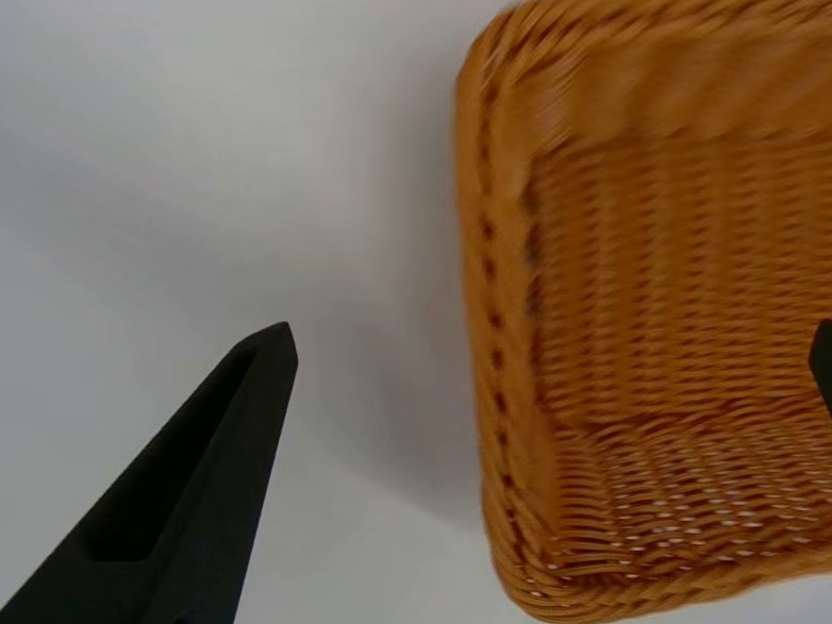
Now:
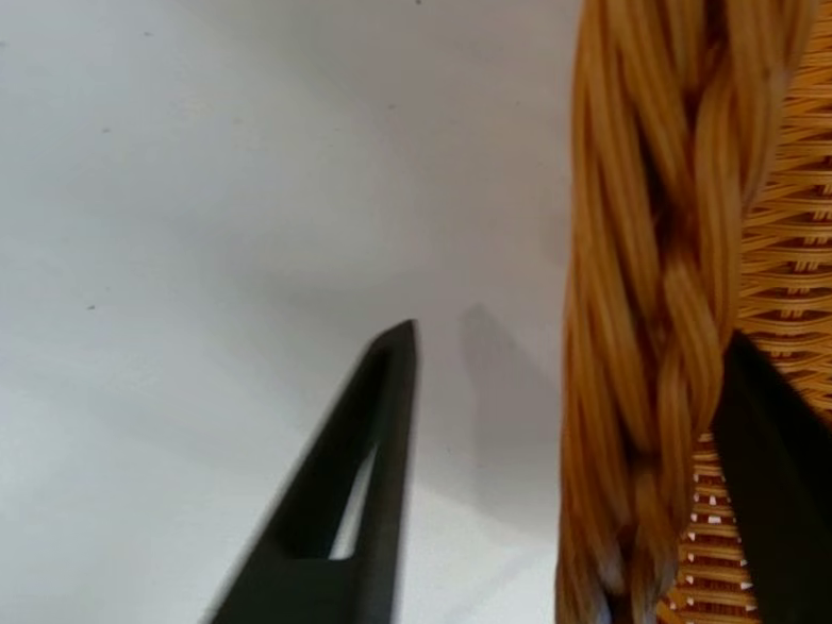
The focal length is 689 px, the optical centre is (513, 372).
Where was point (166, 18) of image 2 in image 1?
[269, 240]
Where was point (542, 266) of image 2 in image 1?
[452, 350]
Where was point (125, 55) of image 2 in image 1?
[248, 257]
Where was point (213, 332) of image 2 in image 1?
hidden
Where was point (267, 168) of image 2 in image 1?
[309, 306]
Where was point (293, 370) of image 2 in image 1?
[316, 425]
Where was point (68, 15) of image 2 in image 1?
[225, 241]
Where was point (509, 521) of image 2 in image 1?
[453, 535]
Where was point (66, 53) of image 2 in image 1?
[221, 258]
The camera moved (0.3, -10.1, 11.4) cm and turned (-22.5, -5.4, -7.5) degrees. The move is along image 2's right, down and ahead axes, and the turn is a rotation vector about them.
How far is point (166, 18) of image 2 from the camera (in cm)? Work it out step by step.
In image 1: (269, 240)
Lens distortion: small
Without the rotation = (269, 240) rotated by (22.5, 5.4, 7.5) degrees = (345, -105)
Disparity in x = 345 - 166 = 179 px
Pixels from centre = 345 - 513 = -168 px
Depth = (focal length * move right - pixels from centre * move ahead) / disparity = (689 * 0.3 - (-168) * 11.4) / 179 = (206.7 - (-1915.2)) / 179 = 2121.9 / 179 = 11.9 cm
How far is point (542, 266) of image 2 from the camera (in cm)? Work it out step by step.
In image 1: (452, 350)
Lens distortion: small
Without the rotation = (452, 350) rotated by (22.5, 5.4, 7.5) degrees = (538, 57)
Disparity in y = 57 - 266 = -209 px
Pixels from centre = 57 - 372 = -315 px
Depth = (focal length * move down - pixels from centre * move ahead) / disparity = (689 * (-10.1) - (-315) * 11.4) / (-209) = (-6958.9 - (-3591)) / (-209) = -3367.9 / (-209) = 16.1 cm
